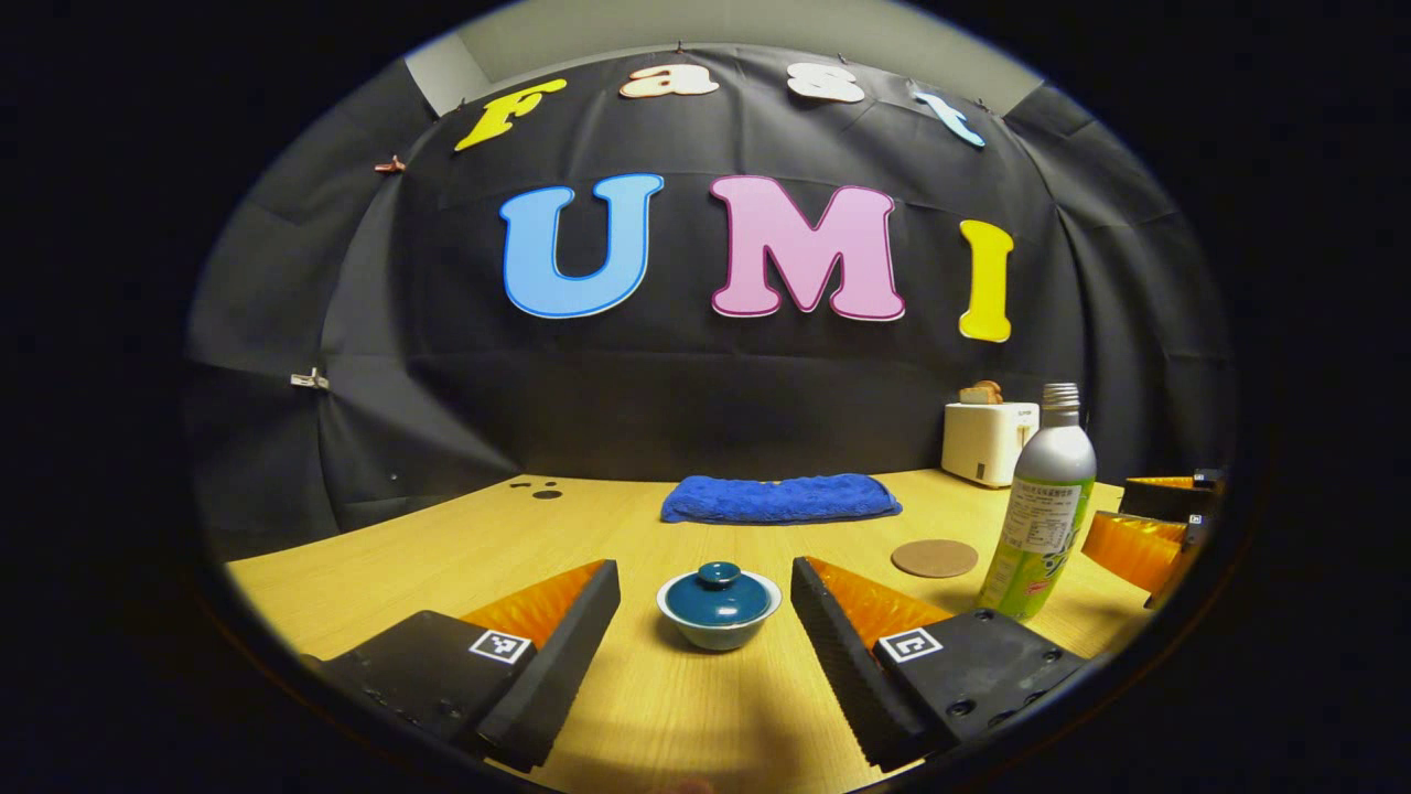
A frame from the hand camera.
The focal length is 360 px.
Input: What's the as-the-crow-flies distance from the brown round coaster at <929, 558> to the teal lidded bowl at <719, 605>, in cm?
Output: ~25.2 cm
